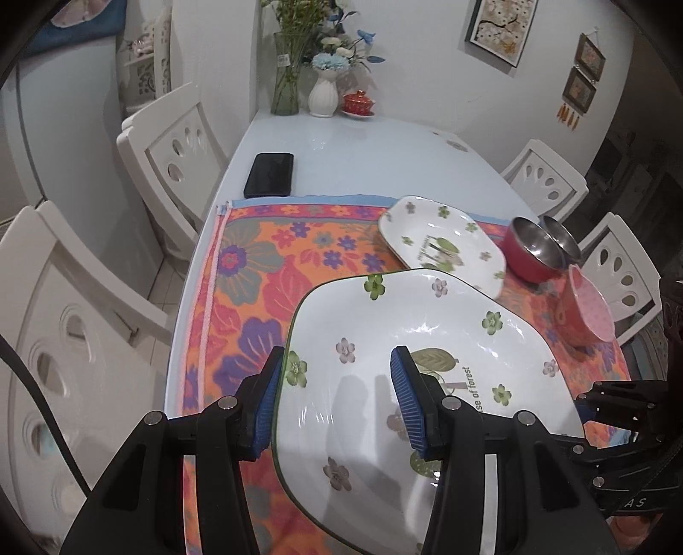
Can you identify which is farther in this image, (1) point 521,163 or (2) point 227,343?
(1) point 521,163

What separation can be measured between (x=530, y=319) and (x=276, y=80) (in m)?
0.888

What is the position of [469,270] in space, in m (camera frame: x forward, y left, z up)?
(0.340, -0.186, 0.020)

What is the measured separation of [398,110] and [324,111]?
315 mm

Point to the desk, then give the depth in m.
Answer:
(363, 158), 0.539 m

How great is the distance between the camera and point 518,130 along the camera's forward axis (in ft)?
2.795

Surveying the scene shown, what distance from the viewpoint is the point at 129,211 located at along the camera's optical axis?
813mm

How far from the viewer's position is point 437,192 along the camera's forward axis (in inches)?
19.44

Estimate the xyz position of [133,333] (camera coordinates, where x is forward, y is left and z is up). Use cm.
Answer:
(91.5, 93.5, -22.2)

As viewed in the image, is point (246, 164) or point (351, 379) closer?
point (351, 379)

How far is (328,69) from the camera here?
57.6cm

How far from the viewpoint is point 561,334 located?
300mm

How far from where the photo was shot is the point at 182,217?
0.373m

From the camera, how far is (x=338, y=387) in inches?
5.09

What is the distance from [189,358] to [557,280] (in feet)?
1.974

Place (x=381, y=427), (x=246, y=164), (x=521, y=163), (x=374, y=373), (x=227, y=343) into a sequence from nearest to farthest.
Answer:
(x=381, y=427) < (x=374, y=373) < (x=227, y=343) < (x=246, y=164) < (x=521, y=163)

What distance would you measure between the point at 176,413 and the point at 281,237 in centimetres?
24.0

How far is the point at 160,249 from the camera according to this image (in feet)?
3.753
